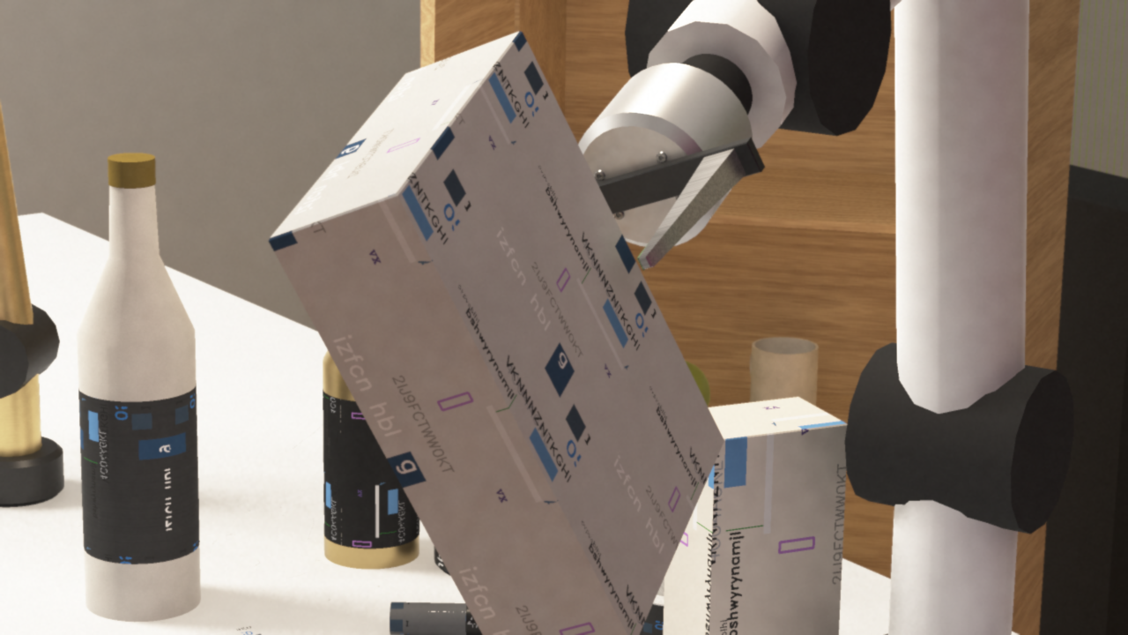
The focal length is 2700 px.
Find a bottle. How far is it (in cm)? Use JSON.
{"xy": [137, 419], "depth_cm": 172.8}
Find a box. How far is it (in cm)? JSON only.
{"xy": [505, 347], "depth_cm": 105.2}
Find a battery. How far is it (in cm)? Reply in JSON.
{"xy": [432, 619], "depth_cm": 173.7}
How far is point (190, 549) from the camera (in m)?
1.774
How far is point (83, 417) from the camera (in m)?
1.746
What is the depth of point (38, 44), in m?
4.874
